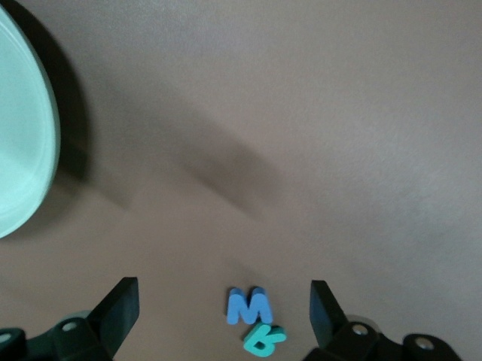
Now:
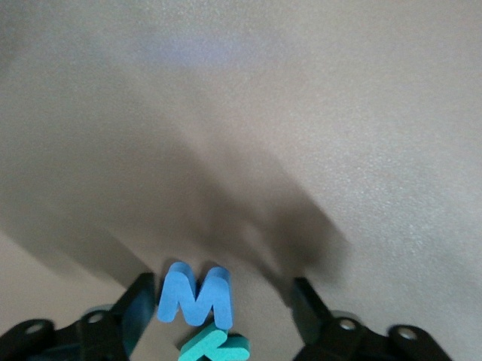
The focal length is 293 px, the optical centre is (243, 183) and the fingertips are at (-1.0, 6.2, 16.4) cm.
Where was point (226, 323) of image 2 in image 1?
[268, 319]
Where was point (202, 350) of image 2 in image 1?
[257, 338]
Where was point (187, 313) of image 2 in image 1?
[244, 317]
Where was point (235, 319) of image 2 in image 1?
[273, 316]
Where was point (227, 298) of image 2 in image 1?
[266, 305]
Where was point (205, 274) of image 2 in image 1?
[251, 292]
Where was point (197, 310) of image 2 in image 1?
[250, 315]
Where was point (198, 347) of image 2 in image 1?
[254, 336]
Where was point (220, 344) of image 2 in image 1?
[267, 333]
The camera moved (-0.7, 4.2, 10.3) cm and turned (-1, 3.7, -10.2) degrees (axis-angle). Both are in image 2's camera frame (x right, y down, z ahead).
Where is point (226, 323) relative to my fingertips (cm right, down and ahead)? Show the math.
In image 1: (268, 319)
Lens distortion: small, but the shift is too small to rely on once the turn is undone
Estimated depth ≈ 14.6 cm
Right of the camera = (x − centre x) × depth / focal length = (226 − 243) × 14.6 / 293 = -0.8 cm
Down from the camera = (y − centre y) × depth / focal length = (323 − 183) × 14.6 / 293 = 7.0 cm
From the fingertips = (right, down, depth) − fingertips = (-0.8, 7.0, 14.6) − (-1.0, 6.2, 16.4) = (0.2, 0.8, -1.8) cm
Is that point where the fingertips would close? yes
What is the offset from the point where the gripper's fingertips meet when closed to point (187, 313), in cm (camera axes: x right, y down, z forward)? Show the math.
In image 1: (244, 317)
Lens distortion: small
With the camera's turn undone = (244, 317) rotated by (1, -3.7, 10.2) degrees = (202, 308)
Parallax in x = 202 − 187 = 15 px
Pixels from centre = 202 − 243 = -41 px
Depth = (focal length × move right − pixels from centre × move ahead) / parallax = (293 × (-0.7) − (-41) × 10.3) / 15 = (-205.1 − (-422.3)) / 15 = 217.2 / 15 = 14.5 cm
Right of the camera = (x − centre x) × depth / focal length = (187 − 243) × 14.5 / 293 = -2.8 cm
Down from the camera = (y − centre y) × depth / focal length = (313 − 183) × 14.5 / 293 = 6.4 cm
From the fingertips = (right, down, depth) − fingertips = (-2.8, 6.4, 14.5) − (-1.0, 6.2, 16.4) = (-1.8, 0.2, -1.9) cm
Is that point where the fingertips would close? yes
